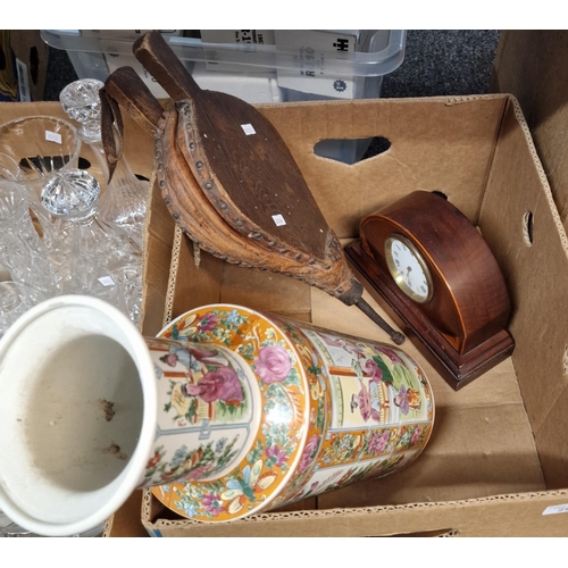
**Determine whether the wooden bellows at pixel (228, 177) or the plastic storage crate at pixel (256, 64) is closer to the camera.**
the wooden bellows

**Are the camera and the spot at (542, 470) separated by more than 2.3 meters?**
no

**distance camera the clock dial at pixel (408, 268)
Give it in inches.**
36.4 inches

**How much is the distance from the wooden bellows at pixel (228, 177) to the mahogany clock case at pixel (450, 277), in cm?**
23.1 centimeters

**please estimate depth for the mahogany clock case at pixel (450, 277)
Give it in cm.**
85.2 centimeters

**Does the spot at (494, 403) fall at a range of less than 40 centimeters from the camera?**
no

